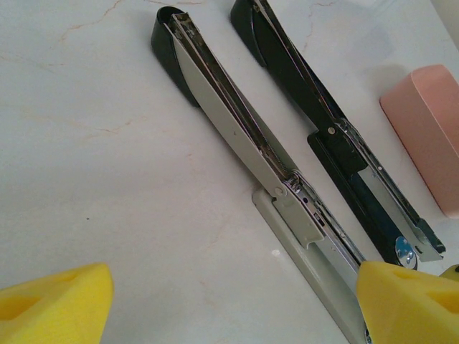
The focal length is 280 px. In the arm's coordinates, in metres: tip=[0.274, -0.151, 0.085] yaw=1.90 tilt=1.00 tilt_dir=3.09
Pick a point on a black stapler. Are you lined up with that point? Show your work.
Black stapler: at (323, 107)
Going straight down, the gripper lands at: (167, 288)
Offset right in the picture ≈ 0.108 m
Offset up in the picture ≈ 0.137 m
Picture right, in the arm's axes = (cos(yaw), sin(yaw)) = (cos(1.90), sin(1.90)) = (-0.323, 0.946)
Picture up, in the arm's axes = (-sin(yaw), cos(yaw)) = (-0.946, -0.323)
Move = offset right * picture right + offset up * picture up = 0.108 * (-0.323, 0.946) + 0.137 * (-0.946, -0.323) = (-0.164, 0.058) m
Target = tip + move = (0.274, -0.151) + (-0.164, 0.058) = (0.110, -0.093) m
Length of the move = sqrt((-0.164)^2 + 0.058^2) = 0.174 m
Lined up (within 0.02 m)? 0.174 >= 0.02, so no
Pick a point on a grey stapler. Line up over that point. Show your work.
Grey stapler: at (237, 136)
Going straight down, the gripper lands at: (167, 288)
Offset right in the picture ≈ 0.030 m
Offset up in the picture ≈ 0.091 m
Picture right, in the arm's axes = (cos(yaw), sin(yaw)) = (cos(1.90), sin(1.90)) = (-0.323, 0.946)
Picture up, in the arm's axes = (-sin(yaw), cos(yaw)) = (-0.946, -0.323)
Move = offset right * picture right + offset up * picture up = 0.030 * (-0.323, 0.946) + 0.091 * (-0.946, -0.323) = (-0.096, -0.001) m
Target = tip + move = (0.274, -0.151) + (-0.096, -0.001) = (0.178, -0.152) m
Length of the move = sqrt((-0.096)^2 + (-0.001)^2) = 0.096 m
Lined up already (within 0.02 m)? 0.096 >= 0.02, so no
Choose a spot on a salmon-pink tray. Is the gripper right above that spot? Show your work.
Salmon-pink tray: at (430, 129)
Going straight down, the gripper lands at: (167, 288)
Offset right in the picture ≈ 0.261 m
Offset up in the picture ≈ 0.160 m
Picture right, in the arm's axes = (cos(yaw), sin(yaw)) = (cos(1.90), sin(1.90)) = (-0.323, 0.946)
Picture up, in the arm's axes = (-sin(yaw), cos(yaw)) = (-0.946, -0.323)
Move = offset right * picture right + offset up * picture up = 0.261 * (-0.323, 0.946) + 0.160 * (-0.946, -0.323) = (-0.236, 0.195) m
Target = tip + move = (0.274, -0.151) + (-0.236, 0.195) = (0.038, 0.044) m
Length of the move = sqrt((-0.236)^2 + 0.195^2) = 0.306 m
Lined up (within 0.02 m)? 0.306 >= 0.02, so no
